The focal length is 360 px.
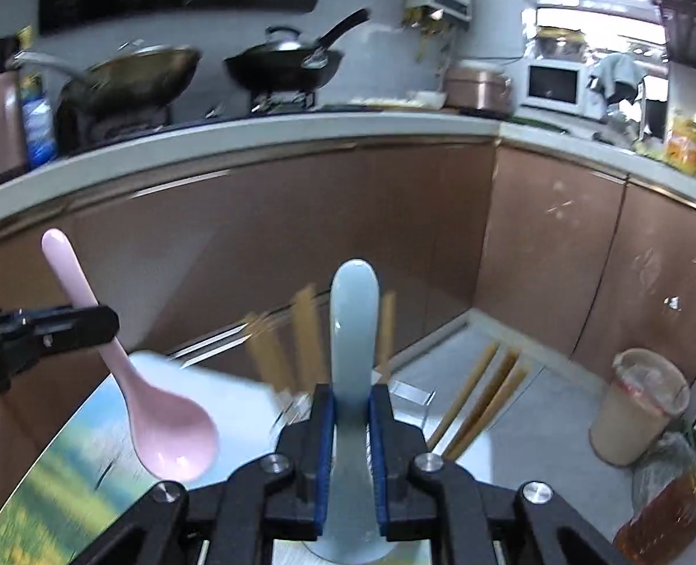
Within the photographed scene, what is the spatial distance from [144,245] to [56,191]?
0.580 ft

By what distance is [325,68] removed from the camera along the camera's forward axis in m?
0.758

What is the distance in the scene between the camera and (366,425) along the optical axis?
0.381 ft

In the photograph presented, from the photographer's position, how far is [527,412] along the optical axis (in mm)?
977

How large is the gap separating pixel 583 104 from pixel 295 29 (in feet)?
3.794

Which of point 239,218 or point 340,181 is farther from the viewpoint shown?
point 340,181

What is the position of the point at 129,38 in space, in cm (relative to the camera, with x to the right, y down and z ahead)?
(-62.6, -71.4, 70.0)

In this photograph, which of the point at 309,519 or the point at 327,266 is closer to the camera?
the point at 309,519

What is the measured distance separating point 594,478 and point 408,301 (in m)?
0.791

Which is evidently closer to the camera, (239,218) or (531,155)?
(239,218)

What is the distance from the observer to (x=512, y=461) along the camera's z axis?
0.826 m

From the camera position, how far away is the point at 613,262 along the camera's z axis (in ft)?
2.770

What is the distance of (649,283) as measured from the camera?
760 mm

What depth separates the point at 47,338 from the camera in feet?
0.349

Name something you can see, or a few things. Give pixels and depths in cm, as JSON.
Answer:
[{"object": "pink spoon", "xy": [148, 391], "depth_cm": 16.3}, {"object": "bench", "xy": [299, 126], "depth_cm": 59.0}, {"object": "pale blue spoon", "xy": [354, 373], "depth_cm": 11.1}]

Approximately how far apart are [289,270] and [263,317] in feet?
0.363

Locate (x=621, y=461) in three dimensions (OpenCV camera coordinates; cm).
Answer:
(80.7, 51.7, 71.7)

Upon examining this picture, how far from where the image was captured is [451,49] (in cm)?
148.0
